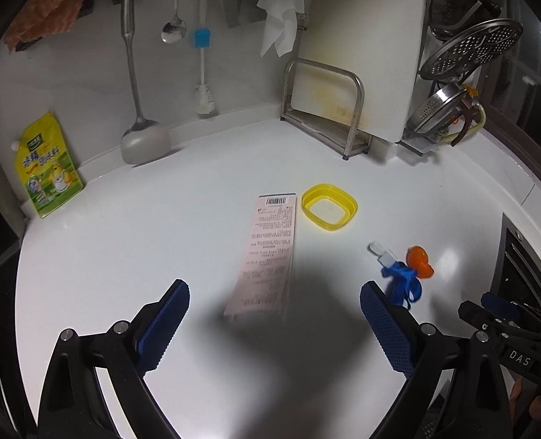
Order the point at (340,153) and the point at (402,369) by distance to the camera: which is closest? Answer: The point at (402,369)
Find the distance between the point at (339,358) and the camera. (Unit: inches) No need to be exact. Answer: 7 inches
Which is the more faraway one, the point at (175,372) or the point at (162,274)? Answer: The point at (162,274)
How far away does the point at (163,316) sit from the point where this was shot in inches? No need to be exact. Answer: 3 inches
How far is the point at (168,158) from where the picture was taken in inches? No need to be exact. Answer: 15 inches
